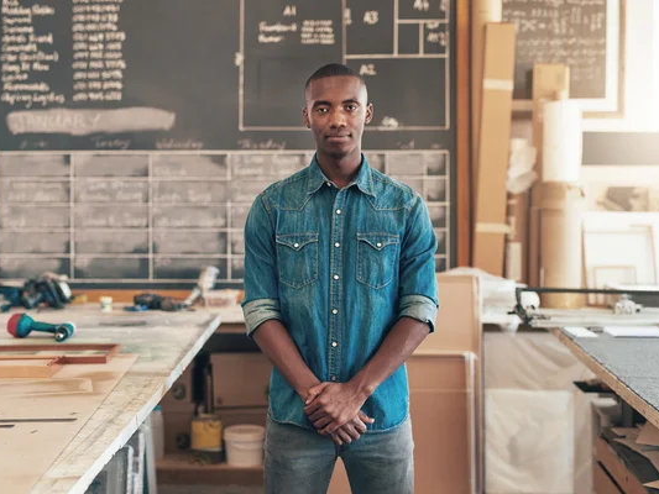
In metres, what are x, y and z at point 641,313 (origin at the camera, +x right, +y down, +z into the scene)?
(1.35, 0.29, 3.18)

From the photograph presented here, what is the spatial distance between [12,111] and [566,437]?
10.2ft

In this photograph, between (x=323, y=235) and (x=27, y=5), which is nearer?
(x=323, y=235)

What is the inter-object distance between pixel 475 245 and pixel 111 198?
185cm

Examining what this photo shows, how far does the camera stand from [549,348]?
3.14 metres

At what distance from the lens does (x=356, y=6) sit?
3.73 m

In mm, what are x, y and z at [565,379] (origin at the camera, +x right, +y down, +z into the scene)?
(1008, 567, 3140)

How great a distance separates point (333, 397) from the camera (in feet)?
5.42

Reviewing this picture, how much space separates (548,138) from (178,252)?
6.24 feet

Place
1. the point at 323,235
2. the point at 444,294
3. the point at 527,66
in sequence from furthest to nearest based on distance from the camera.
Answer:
the point at 527,66, the point at 444,294, the point at 323,235

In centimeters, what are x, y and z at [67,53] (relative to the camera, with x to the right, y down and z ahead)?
(-134, -99, 382)

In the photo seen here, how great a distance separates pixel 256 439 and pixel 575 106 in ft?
7.08

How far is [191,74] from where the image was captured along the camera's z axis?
379 cm

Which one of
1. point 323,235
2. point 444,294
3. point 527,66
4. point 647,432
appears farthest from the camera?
point 527,66

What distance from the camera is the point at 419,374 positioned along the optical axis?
3.09 meters

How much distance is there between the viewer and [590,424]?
10.2 feet

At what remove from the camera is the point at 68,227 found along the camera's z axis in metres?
3.81

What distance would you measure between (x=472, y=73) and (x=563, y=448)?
184 cm

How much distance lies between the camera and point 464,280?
3135 mm

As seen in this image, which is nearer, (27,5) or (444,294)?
(444,294)

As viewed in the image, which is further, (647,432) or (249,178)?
(249,178)

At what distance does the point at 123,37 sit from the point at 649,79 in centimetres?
266

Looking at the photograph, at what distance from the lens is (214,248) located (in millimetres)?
3781
